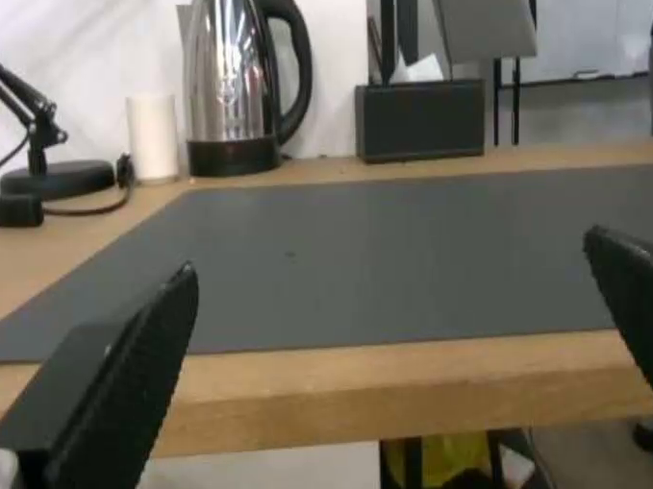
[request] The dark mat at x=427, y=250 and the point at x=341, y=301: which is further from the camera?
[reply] the dark mat at x=427, y=250
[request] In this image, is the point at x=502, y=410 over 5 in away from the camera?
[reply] yes
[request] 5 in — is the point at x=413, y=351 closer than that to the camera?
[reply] no
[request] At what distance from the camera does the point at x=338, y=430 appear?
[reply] 8 in
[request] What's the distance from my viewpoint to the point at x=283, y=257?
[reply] 14 in
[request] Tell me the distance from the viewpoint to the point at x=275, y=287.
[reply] 12 in
